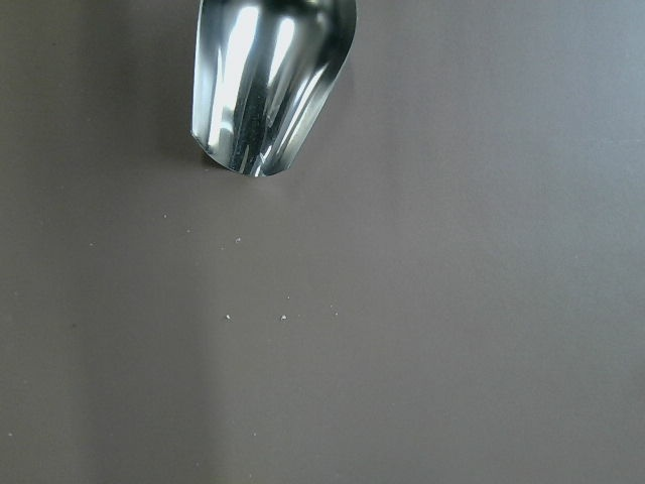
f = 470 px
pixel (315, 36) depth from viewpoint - 29.9 cm
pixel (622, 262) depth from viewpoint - 34.7 cm
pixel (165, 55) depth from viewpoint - 31.8 cm
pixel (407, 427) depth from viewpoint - 34.2 cm
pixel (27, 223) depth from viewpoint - 31.7 cm
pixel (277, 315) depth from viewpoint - 33.2 cm
